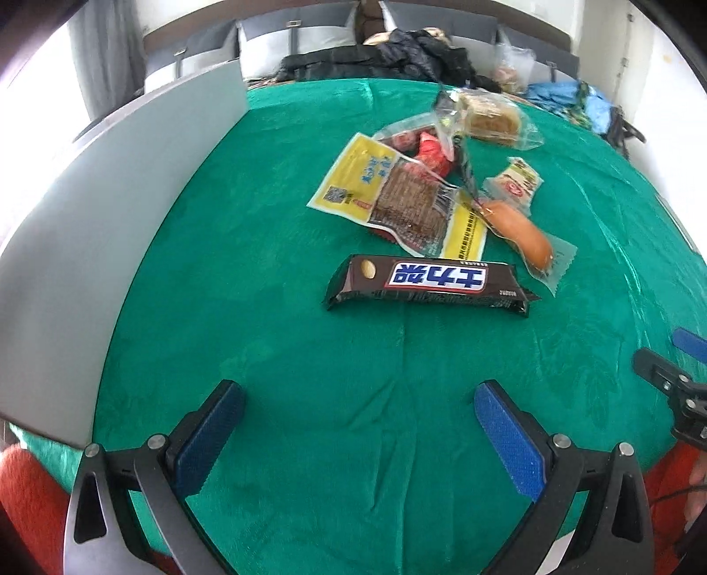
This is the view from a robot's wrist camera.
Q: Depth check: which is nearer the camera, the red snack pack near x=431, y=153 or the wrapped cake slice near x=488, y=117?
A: red snack pack
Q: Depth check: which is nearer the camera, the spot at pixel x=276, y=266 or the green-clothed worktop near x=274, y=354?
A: green-clothed worktop near x=274, y=354
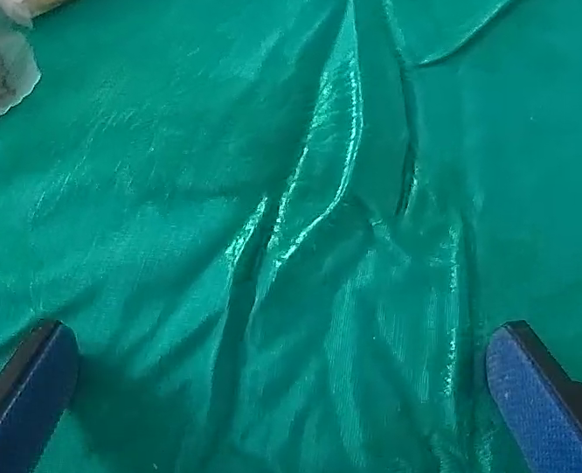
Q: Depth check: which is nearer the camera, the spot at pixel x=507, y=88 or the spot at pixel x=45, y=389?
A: spot at pixel x=45, y=389
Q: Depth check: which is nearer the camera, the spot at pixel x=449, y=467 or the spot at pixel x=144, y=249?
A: spot at pixel x=449, y=467
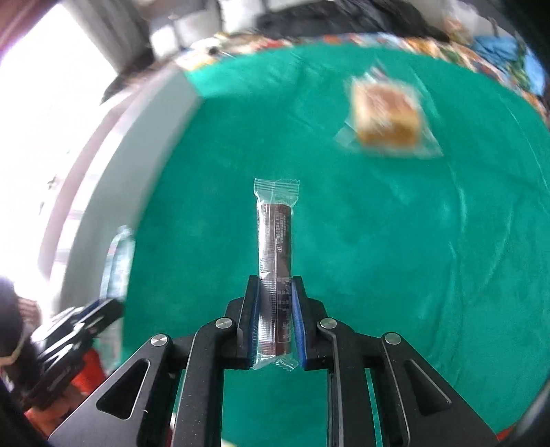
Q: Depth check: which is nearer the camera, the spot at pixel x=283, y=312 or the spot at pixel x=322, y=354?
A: spot at pixel x=322, y=354
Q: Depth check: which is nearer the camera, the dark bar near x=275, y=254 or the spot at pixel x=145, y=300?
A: dark bar near x=275, y=254
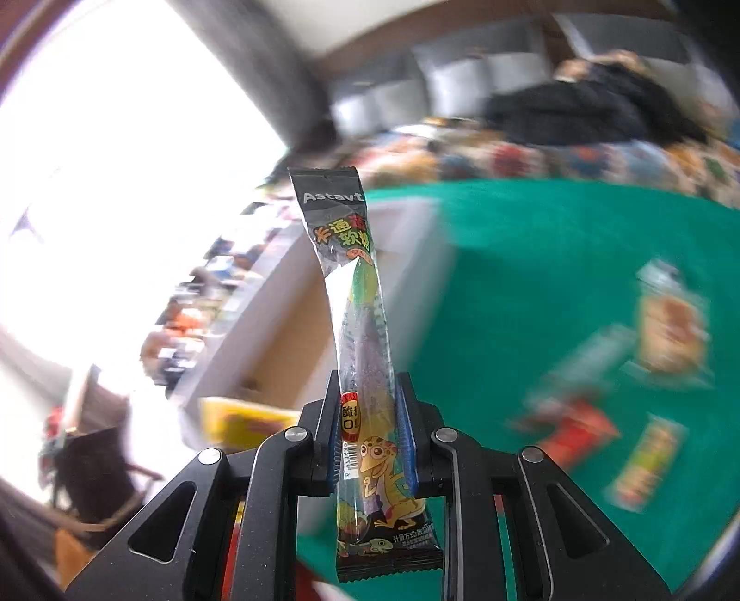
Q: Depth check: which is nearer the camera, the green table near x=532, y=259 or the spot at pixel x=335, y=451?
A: spot at pixel x=335, y=451
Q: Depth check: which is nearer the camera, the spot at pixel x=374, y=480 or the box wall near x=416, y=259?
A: spot at pixel x=374, y=480
